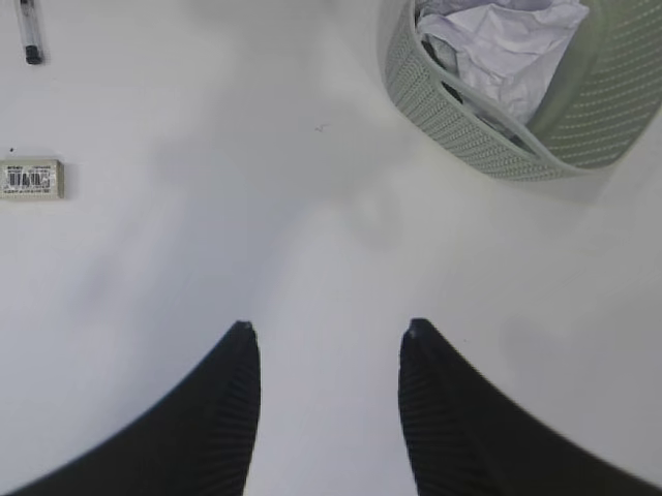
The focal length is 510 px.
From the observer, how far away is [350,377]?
32.8 centimetres

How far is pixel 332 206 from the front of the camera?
1.112ft

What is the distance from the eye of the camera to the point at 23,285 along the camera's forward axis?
298mm

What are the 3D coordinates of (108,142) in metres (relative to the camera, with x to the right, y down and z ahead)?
(-0.139, -0.053, 0.316)

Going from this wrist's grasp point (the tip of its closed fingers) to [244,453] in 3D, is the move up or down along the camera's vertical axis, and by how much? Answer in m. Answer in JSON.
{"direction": "down", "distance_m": 0.019}

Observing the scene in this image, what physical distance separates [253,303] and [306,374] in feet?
0.185

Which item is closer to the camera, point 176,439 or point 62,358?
point 176,439

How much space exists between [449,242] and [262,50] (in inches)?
7.18

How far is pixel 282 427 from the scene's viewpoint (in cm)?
31.7

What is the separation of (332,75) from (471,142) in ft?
0.350

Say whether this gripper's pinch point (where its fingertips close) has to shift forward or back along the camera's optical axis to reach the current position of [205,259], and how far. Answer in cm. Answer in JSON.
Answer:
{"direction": "forward", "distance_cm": 19.8}

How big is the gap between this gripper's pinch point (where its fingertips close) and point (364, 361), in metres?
0.220

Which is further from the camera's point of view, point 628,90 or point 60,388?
point 628,90

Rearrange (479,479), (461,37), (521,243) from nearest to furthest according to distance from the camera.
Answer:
(479,479)
(461,37)
(521,243)

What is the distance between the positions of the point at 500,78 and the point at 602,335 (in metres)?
0.202

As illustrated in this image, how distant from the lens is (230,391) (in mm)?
89

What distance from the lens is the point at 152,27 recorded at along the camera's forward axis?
330 millimetres

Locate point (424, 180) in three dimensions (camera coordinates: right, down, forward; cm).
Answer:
(6.4, -3.4, 35.3)

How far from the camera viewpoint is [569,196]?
374mm

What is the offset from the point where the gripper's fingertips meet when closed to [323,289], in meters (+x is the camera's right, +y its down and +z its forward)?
(-0.005, 0.015, 0.210)

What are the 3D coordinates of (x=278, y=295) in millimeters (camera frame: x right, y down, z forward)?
(-35, 43, 325)

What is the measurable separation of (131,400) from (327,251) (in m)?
0.148

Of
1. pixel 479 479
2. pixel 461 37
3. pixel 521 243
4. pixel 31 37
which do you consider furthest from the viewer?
pixel 521 243

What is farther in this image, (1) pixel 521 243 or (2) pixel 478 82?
(1) pixel 521 243

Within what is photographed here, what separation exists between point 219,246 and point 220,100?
96 mm

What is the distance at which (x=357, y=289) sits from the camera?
1.101ft

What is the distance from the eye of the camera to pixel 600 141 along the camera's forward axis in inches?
12.43
